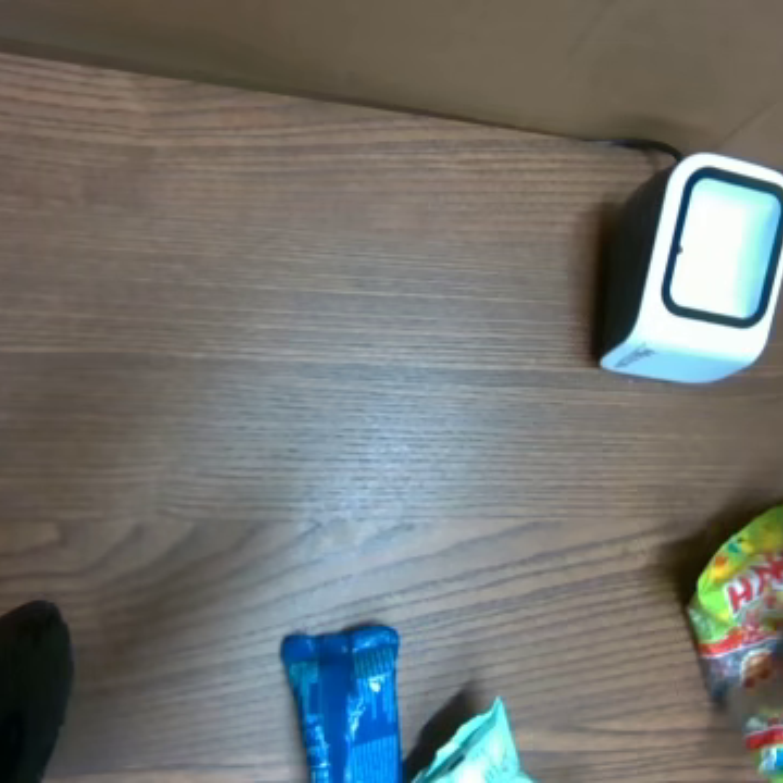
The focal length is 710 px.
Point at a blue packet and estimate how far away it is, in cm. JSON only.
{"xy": [338, 664], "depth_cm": 36.7}
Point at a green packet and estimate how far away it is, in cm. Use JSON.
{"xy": [488, 747], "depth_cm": 36.6}
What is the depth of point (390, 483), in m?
0.411
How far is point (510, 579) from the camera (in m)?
0.422
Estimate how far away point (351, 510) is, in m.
0.402
